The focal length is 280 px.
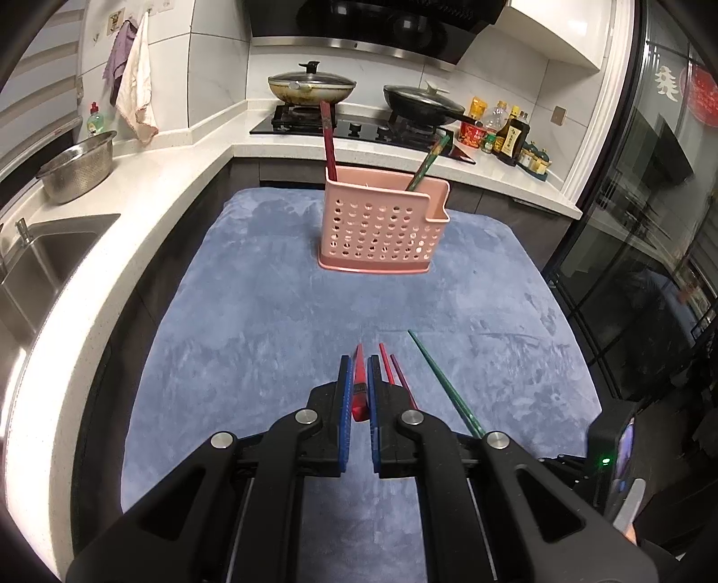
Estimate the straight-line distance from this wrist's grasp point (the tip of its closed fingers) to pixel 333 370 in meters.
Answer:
0.191

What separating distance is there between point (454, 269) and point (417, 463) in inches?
17.76

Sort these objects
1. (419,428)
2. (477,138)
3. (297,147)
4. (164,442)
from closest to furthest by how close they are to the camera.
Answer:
(419,428) → (164,442) → (297,147) → (477,138)

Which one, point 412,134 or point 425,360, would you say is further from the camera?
point 412,134

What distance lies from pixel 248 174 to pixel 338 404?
801 mm

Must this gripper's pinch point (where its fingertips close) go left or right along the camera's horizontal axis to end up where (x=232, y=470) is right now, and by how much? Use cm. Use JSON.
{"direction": "left", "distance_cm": 3.3}

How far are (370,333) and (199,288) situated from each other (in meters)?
0.254

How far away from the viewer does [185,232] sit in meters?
0.474

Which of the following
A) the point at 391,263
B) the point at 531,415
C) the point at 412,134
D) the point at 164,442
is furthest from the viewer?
the point at 412,134

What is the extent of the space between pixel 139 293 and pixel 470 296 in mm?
542

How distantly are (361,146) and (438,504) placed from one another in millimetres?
822

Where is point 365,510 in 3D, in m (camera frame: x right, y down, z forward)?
(0.006, 0.215, 0.208)

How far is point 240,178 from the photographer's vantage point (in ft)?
2.362

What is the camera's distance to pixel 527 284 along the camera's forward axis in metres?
0.492

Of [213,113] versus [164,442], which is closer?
[164,442]

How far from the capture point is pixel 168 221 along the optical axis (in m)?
0.383

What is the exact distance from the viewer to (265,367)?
29.9 centimetres

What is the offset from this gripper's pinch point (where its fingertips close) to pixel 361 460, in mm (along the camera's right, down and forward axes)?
(2, 139, 114)

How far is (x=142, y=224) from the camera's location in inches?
13.37

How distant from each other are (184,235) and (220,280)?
205 millimetres

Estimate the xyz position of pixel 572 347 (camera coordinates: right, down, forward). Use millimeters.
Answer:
(397, 104, 393)

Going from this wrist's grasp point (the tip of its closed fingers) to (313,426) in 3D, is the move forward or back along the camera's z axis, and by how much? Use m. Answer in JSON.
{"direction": "back", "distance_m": 0.057}

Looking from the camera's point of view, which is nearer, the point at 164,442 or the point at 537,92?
the point at 164,442

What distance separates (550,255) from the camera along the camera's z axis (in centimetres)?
103.9

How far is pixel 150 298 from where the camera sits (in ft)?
1.216

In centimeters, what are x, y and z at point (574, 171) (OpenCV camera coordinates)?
(92.7, -51.6, 83.9)

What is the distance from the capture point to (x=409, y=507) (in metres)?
0.213
